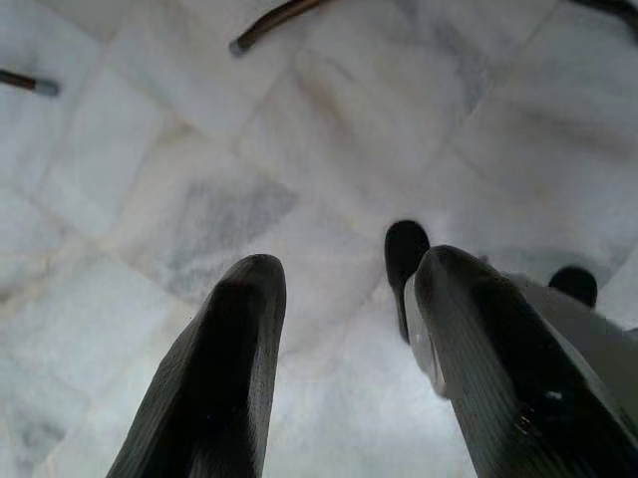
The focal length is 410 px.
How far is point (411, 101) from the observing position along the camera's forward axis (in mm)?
633

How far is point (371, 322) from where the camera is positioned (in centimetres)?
64.4

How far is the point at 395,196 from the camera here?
2.095 feet

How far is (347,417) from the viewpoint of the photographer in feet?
2.128

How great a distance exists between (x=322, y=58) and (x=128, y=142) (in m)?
0.353

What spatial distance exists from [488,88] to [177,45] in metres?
0.509

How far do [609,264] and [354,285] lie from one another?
1.286 ft

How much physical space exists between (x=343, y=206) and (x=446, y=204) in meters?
0.160

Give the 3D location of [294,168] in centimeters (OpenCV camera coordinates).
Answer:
(-4.6, -11.8, 65.1)

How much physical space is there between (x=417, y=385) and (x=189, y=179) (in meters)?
0.496

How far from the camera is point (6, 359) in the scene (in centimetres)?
70.1

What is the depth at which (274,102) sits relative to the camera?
0.652 metres

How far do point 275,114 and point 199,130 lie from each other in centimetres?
12.9

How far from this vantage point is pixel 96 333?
68.6 cm

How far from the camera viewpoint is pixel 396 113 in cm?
63.6

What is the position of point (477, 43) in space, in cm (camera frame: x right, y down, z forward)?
(23.9, -31.0, 62.4)

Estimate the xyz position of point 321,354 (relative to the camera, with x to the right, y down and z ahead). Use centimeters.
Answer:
(-0.3, 18.0, 65.1)

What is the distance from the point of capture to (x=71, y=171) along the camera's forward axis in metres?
0.687
